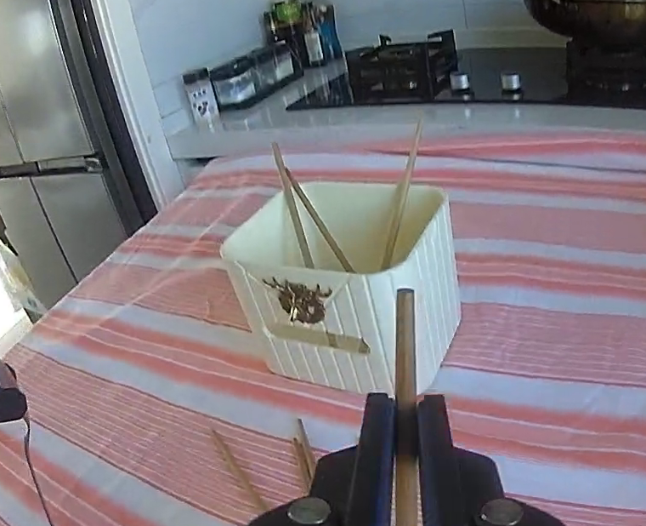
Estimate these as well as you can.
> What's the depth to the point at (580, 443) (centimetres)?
around 31.7 centimeters
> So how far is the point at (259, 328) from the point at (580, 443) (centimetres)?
around 26.7 centimeters
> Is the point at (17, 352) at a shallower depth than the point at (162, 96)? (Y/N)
Y
